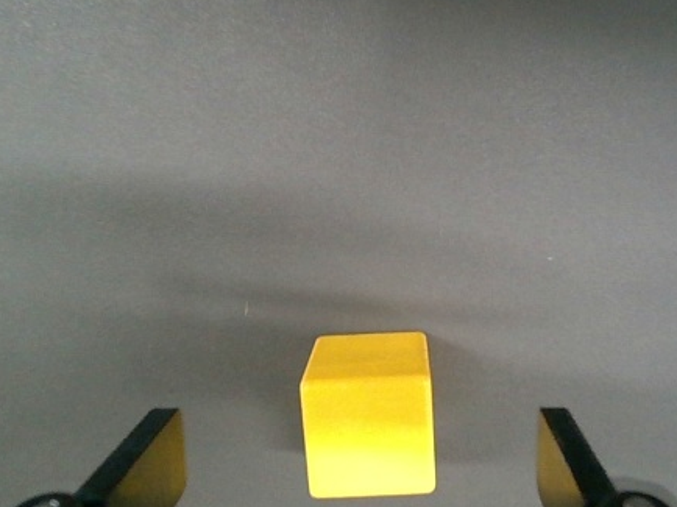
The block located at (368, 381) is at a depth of 9 in.
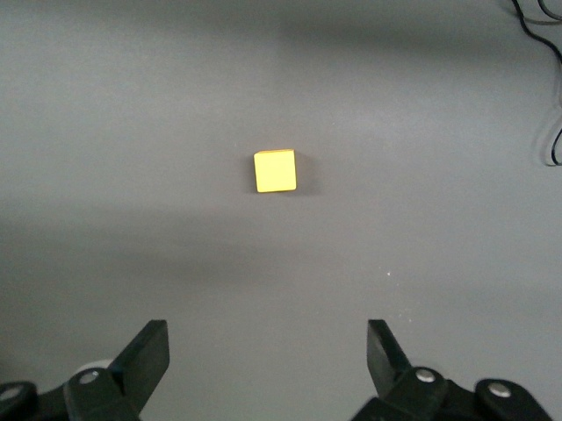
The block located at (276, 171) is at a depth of 17 in.
